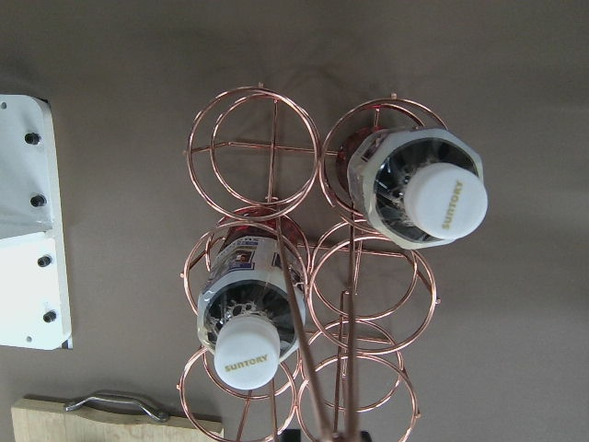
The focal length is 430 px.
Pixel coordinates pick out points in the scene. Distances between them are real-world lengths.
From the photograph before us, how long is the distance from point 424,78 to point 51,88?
0.340m

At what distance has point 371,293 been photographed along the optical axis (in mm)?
406

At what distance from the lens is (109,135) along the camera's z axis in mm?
403

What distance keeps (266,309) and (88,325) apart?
302 millimetres

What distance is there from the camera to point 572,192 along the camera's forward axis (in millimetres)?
367

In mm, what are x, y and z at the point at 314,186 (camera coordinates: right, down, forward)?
(18, -34, 391)

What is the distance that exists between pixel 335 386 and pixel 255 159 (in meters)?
0.235

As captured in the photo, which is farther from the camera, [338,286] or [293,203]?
[338,286]

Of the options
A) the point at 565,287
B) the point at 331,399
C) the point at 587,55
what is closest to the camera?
the point at 587,55

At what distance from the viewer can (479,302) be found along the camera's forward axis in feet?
1.299

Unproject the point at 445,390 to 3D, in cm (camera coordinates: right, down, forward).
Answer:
(14.7, 16.3, 41.7)

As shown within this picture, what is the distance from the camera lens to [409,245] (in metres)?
0.217

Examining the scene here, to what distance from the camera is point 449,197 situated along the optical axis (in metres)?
0.172

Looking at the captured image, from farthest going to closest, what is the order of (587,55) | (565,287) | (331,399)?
(331,399) > (565,287) > (587,55)

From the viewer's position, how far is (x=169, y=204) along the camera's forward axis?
41.0 centimetres

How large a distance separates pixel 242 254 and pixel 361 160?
98 millimetres

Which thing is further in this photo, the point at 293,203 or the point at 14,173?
the point at 14,173

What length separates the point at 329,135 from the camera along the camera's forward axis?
368 millimetres

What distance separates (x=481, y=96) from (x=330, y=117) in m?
0.127

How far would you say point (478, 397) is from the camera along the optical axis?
1.361ft

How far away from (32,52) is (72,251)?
192 mm

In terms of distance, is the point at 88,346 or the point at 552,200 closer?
the point at 552,200

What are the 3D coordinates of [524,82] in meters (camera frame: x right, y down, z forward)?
(0.190, -0.117, 0.354)
